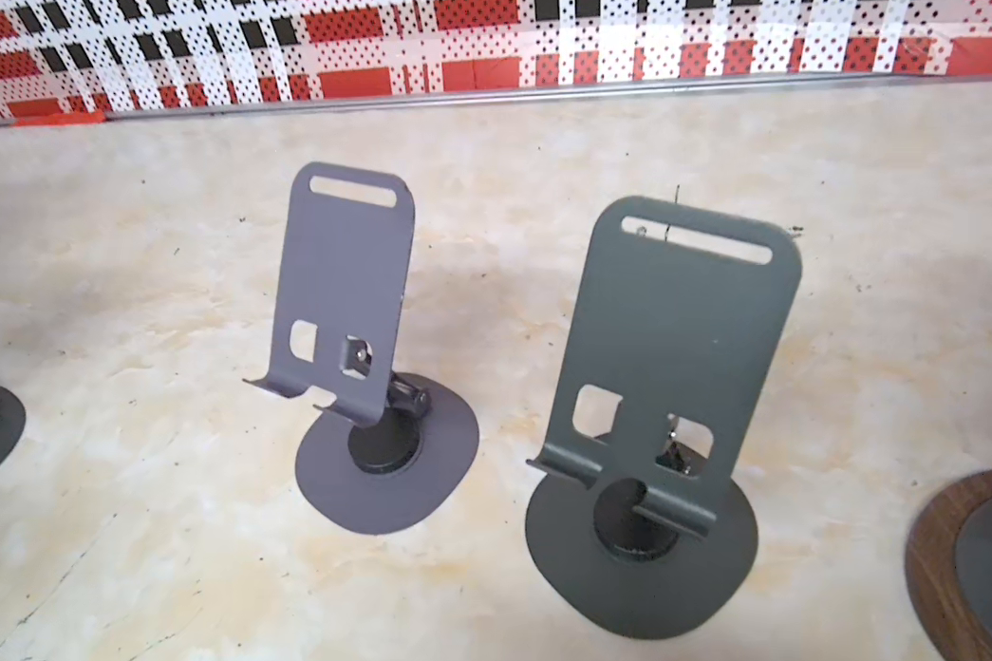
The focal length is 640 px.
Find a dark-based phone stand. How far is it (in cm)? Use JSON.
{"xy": [648, 311], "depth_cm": 18.6}
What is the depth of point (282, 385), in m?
0.254
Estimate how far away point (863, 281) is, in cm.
30.5
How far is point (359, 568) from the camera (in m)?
0.264
